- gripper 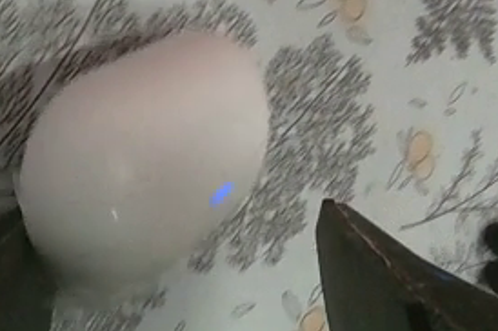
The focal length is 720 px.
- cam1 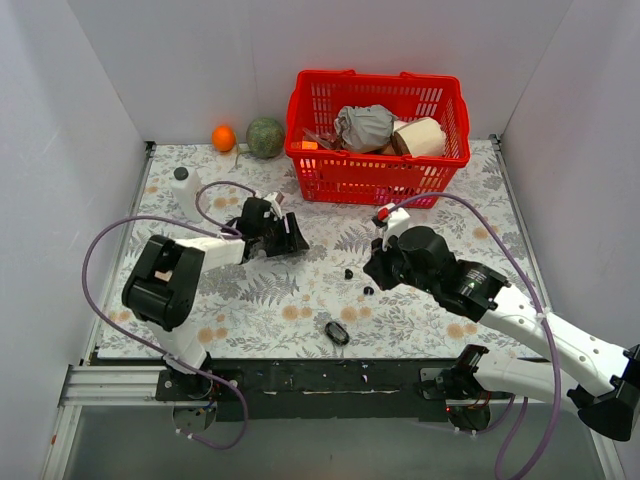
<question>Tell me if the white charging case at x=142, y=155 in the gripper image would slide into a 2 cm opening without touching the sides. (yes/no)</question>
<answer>No.</answer>
